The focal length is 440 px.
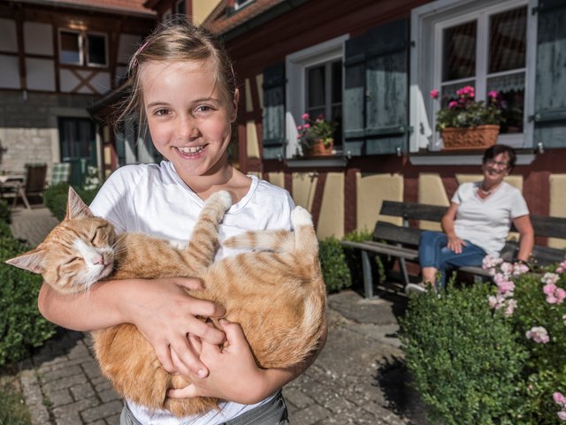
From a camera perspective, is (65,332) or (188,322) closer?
(188,322)

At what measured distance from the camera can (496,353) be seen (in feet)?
9.34

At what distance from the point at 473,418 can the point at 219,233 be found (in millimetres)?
2479

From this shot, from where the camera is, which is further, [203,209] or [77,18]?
[77,18]

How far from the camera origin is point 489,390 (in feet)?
9.30

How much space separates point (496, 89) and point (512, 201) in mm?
1698

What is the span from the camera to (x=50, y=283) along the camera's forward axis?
4.29 feet

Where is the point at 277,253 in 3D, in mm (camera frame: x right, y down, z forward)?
(-18, 125, 1354)

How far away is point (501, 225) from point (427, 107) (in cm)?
218

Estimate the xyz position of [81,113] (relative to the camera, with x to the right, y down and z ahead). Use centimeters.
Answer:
(-876, -431, 1922)

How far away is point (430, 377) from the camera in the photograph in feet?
10.3

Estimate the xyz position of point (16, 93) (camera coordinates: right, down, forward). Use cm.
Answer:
(-1079, -483, 1786)

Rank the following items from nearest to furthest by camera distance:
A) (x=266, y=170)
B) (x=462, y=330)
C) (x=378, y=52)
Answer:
1. (x=462, y=330)
2. (x=378, y=52)
3. (x=266, y=170)

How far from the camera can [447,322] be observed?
3.12 m

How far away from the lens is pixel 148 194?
4.55 ft

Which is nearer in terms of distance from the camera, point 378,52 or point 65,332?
point 65,332

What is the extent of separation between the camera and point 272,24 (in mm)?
8734

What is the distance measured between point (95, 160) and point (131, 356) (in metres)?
21.0

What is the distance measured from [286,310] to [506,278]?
2752 mm

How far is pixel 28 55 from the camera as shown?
1773 centimetres

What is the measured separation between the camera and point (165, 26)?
55.8 inches

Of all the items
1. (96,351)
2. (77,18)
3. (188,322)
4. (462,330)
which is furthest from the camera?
(77,18)

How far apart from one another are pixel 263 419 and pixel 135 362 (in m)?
0.52
